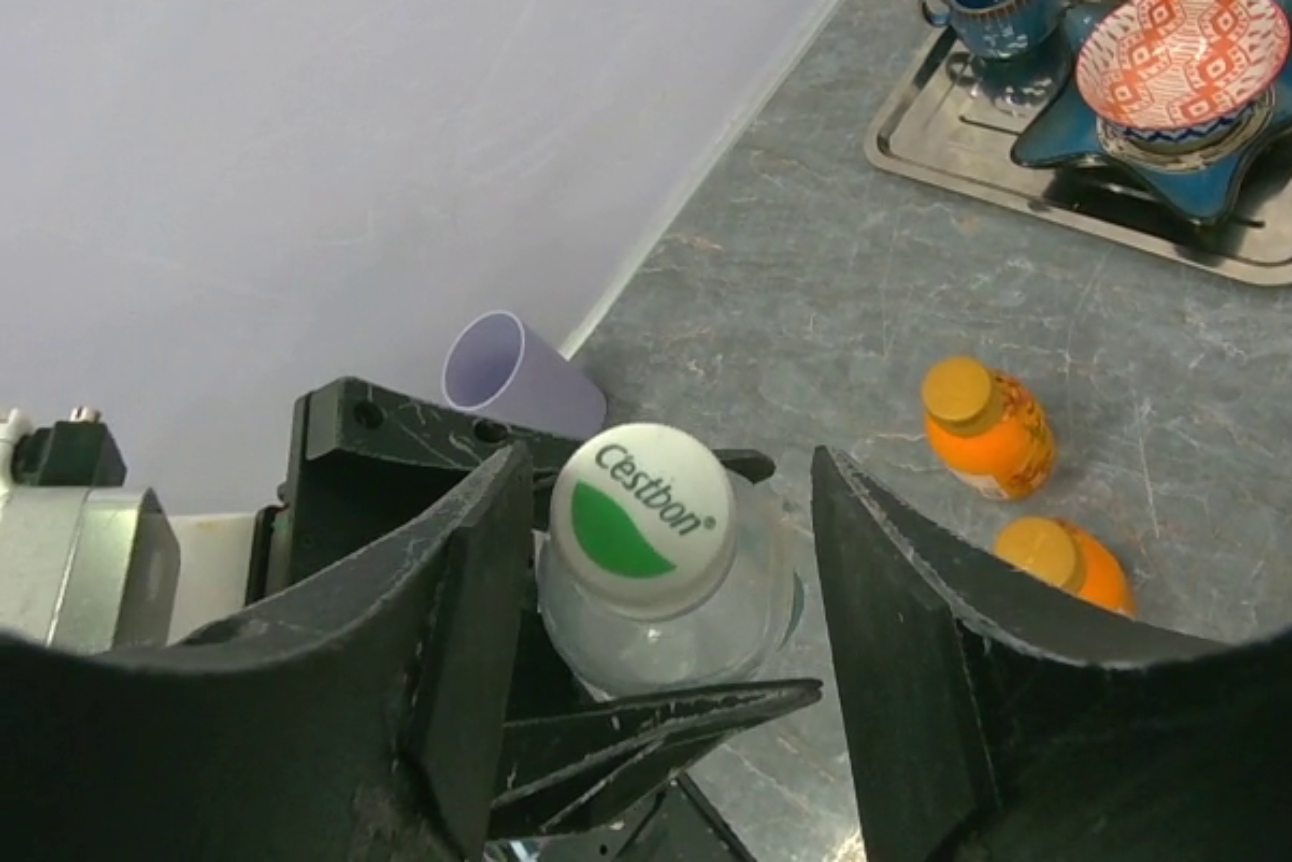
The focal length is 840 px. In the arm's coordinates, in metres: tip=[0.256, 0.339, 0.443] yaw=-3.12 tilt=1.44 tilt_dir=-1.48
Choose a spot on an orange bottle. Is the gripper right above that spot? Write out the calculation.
Orange bottle: at (1048, 549)
Spot straight below the gripper: (673, 465)
Error right in the picture ~ 0.020 m
Error up in the picture ~ 0.068 m (as if seen from straight overhead; perspective puts the point's pixel below the landing spot)
Picture right, in the arm's axes = (cos(yaw), sin(yaw)) = (cos(-3.12), sin(-3.12)) = (-1.000, -0.022)
Picture up, in the arm's axes = (-sin(yaw), cos(yaw)) = (0.022, -1.000)
Move = error right * picture right + error up * picture up = 0.020 * (-1.000, -0.022) + 0.068 * (0.022, -1.000) = (-0.019, -0.068) m
Target = tip + move = (0.256, 0.339) + (-0.019, -0.068) = (0.237, 0.271) m
Length of the move = sqrt((-0.019)**2 + (-0.068)**2) = 0.071 m
Lined up (within 0.02 m)? 0.071 >= 0.02, so no
